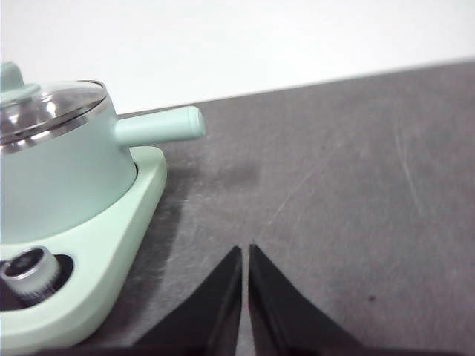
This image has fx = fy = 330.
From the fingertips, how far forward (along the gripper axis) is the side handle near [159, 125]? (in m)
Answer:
0.196 m
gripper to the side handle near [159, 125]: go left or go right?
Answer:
left
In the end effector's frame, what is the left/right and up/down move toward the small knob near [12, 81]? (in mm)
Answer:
left by 198 mm / up by 45 mm
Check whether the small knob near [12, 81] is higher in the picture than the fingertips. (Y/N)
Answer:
Y
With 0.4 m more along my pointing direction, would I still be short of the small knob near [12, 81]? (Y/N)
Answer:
N
